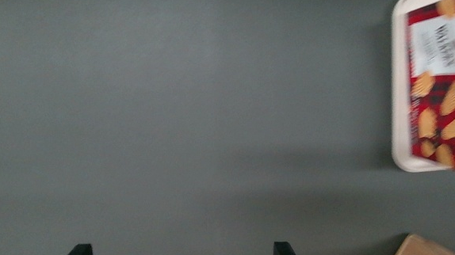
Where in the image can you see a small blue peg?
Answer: not in view
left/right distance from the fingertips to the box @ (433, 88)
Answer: 336 millimetres right
